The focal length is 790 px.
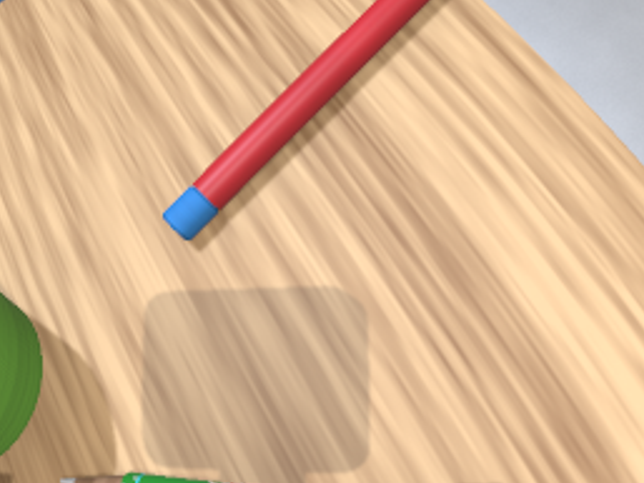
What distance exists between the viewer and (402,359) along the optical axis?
0.195 metres

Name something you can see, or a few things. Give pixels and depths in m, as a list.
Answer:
- marker (311, 88): 0.221 m

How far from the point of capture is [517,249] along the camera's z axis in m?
0.197

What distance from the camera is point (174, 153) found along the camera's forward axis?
0.240 meters

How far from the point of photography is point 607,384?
17.8 centimetres

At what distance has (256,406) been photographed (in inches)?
7.94
